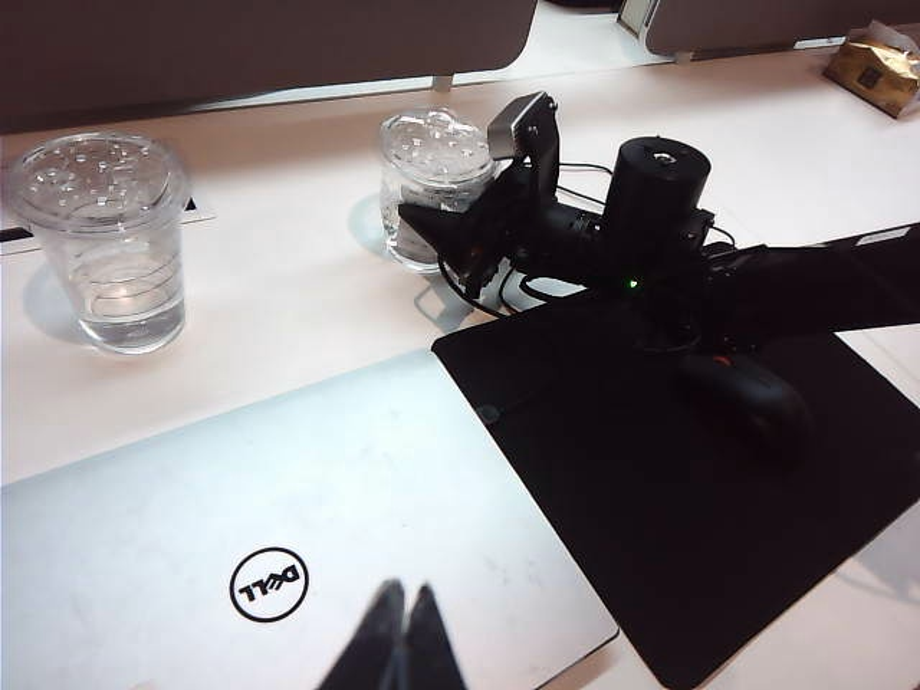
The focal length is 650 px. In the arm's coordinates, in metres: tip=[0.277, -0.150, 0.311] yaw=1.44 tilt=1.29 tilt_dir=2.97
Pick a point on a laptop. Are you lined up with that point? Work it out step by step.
Laptop: at (288, 546)
Where the gripper would land if it went straight down: below the image
Gap right in the image: about -0.057 m
Gap up in the image: about 0.139 m
Image right, in the arm's axes = (cos(yaw), sin(yaw)) = (cos(1.44), sin(1.44)) = (0.130, 0.991)
Image up, in the arm's axes = (-sin(yaw), cos(yaw)) = (-0.991, 0.130)
Move = gap right * image right + gap up * image up = -0.057 * (0.130, 0.991) + 0.139 * (-0.991, 0.130) = (-0.145, -0.038) m
Target = tip + move = (0.277, -0.150) + (-0.145, -0.038) = (0.132, -0.188) m
Length of the move = sqrt((-0.145)^2 + (-0.038)^2) = 0.150 m
Lined up (within 0.02 m)? 0.150 >= 0.02, so no
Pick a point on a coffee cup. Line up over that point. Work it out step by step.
Coffee cup: at (424, 180)
Where the gripper would land if it went straight down: below the image
Gap right in the image: about -0.006 m
Gap up in the image: about 0.386 m
Image right, in the arm's axes = (cos(yaw), sin(yaw)) = (cos(1.44), sin(1.44)) = (0.130, 0.991)
Image up, in the arm's axes = (-sin(yaw), cos(yaw)) = (-0.991, 0.130)
Move = gap right * image right + gap up * image up = -0.006 * (0.130, 0.991) + 0.386 * (-0.991, 0.130) = (-0.383, 0.044) m
Target = tip + move = (0.277, -0.150) + (-0.383, 0.044) = (-0.106, -0.106) m
Length of the move = sqrt((-0.383)^2 + 0.044^2) = 0.386 m
Lined up to begin with (within 0.02 m)? 0.386 >= 0.02, so no
